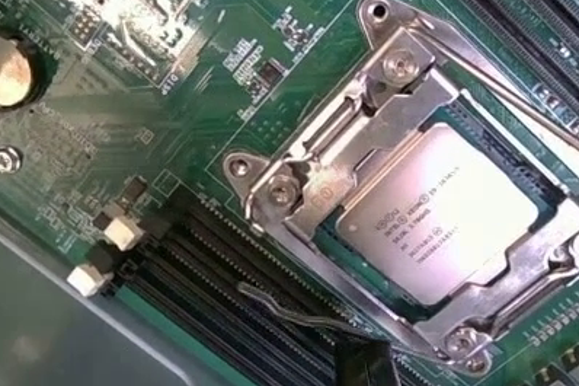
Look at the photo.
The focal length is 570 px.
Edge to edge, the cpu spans 4.3 cm.
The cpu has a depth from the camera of 15.5 cm.
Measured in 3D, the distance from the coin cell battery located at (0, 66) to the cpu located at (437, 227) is 12.5 cm.
